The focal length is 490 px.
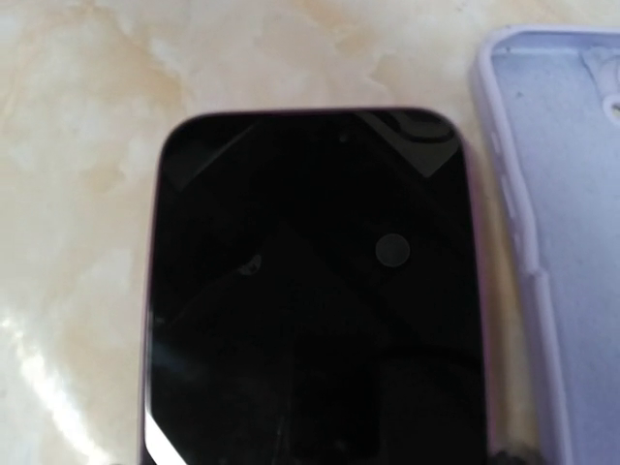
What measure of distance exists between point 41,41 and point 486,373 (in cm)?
15.2

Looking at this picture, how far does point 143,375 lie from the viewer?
9.8 cm

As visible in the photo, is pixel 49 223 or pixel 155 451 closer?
pixel 155 451

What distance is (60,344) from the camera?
0.108 meters

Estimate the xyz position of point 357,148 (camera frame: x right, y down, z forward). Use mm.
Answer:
(12, -19, 110)

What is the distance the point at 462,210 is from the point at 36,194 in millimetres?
106

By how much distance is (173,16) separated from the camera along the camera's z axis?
13.7cm

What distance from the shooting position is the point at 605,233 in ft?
0.382

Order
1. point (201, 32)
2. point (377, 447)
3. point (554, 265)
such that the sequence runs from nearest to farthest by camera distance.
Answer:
point (377, 447) → point (554, 265) → point (201, 32)

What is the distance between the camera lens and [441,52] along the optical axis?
133 millimetres

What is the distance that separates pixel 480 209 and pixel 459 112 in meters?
0.028

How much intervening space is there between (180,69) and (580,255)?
0.117 metres

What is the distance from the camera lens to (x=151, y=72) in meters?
0.130

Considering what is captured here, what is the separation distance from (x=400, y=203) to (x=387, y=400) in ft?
0.136

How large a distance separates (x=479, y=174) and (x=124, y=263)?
91 millimetres

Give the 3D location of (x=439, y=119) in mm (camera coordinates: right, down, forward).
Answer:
(31, -26, 109)

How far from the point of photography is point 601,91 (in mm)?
130

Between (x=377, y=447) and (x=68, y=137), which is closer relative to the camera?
(x=377, y=447)

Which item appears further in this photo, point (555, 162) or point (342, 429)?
point (555, 162)

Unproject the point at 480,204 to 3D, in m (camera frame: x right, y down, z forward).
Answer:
(0.044, -0.007, 0.119)

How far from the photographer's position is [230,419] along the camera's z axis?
9.4 cm

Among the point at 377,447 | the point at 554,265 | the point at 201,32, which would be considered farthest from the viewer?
the point at 201,32

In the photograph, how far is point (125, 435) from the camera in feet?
0.334
